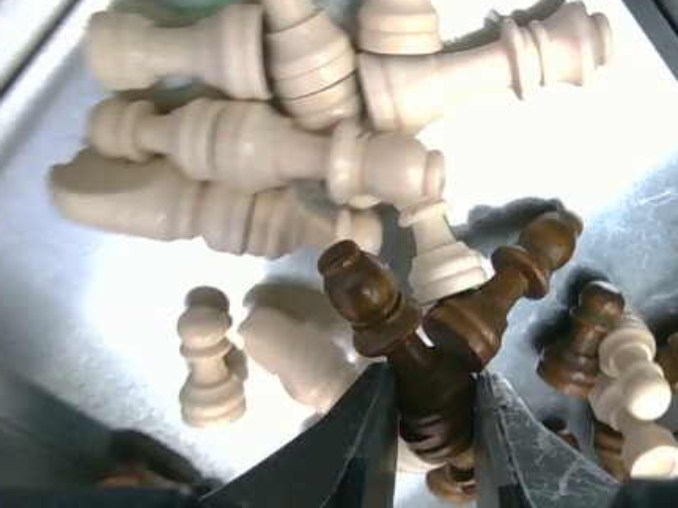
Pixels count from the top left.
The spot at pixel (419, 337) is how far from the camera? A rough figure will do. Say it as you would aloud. thirteen centimetres
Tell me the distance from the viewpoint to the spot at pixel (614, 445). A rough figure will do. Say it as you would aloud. seventeen centimetres
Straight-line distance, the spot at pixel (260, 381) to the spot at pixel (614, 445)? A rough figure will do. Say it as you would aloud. nine centimetres
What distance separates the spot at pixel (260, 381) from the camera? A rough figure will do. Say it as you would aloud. eighteen centimetres
